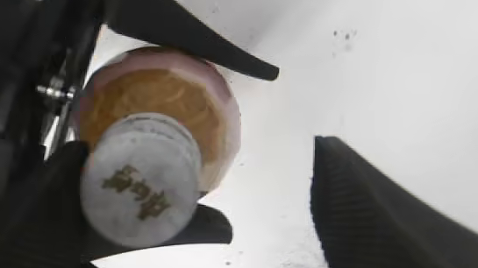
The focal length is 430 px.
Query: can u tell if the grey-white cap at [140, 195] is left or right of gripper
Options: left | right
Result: left
